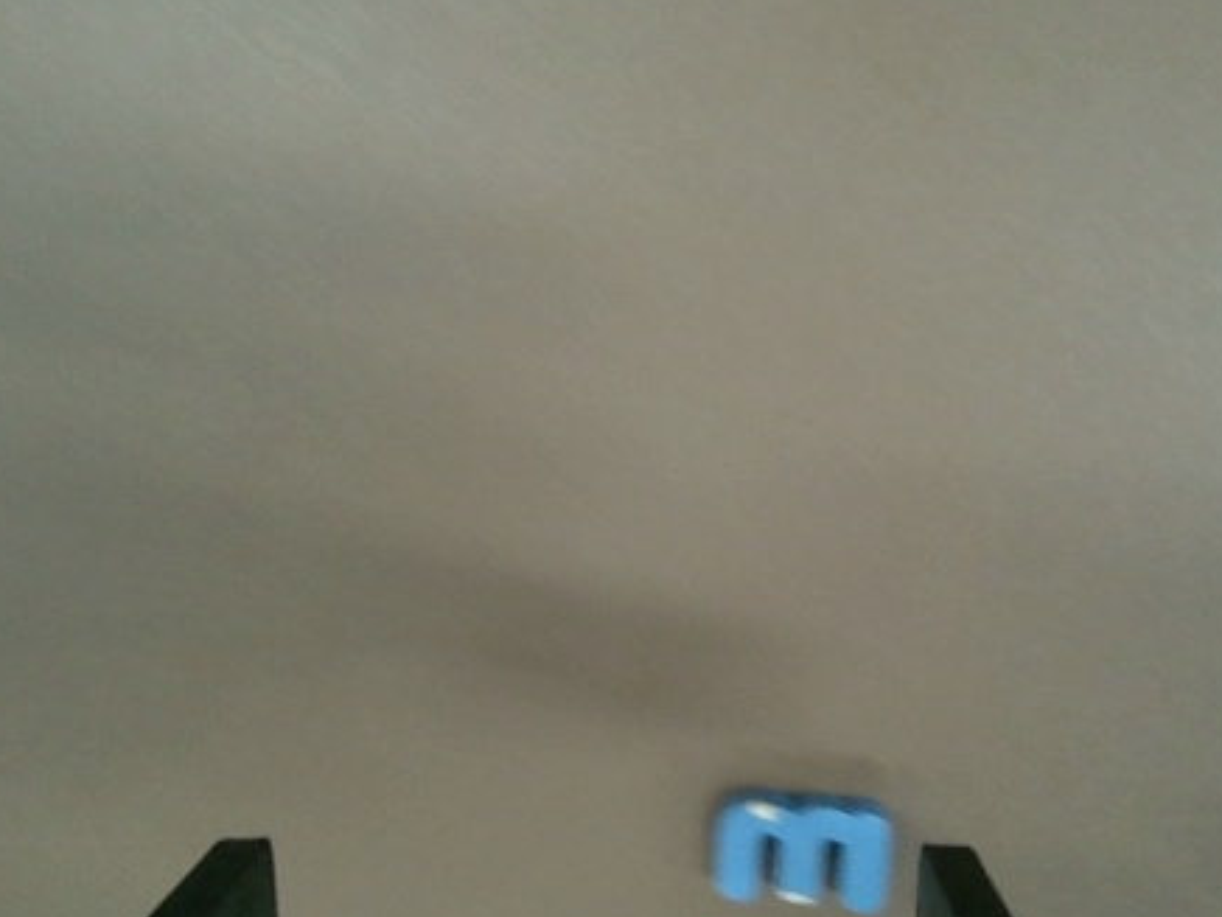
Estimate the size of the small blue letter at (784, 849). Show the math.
Real size: about 3.8 cm
Edge pixels: (717, 844), (890, 857)
Size in the image = sqrt((890 - 717)^2 + (857 - 844)^2) = 173 px
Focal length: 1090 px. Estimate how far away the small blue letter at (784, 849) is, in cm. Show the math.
Depth = focal length * real size / size in the image = 1090 * 3.8 / 173 = 23.9 cm
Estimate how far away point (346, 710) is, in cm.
25.3
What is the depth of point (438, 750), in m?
0.252
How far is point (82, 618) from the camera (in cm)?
25.8
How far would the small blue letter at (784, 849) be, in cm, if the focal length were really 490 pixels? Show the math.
Depth = focal length * real size / size in the image = 490 * 3.8 / 173 = 10.8 cm
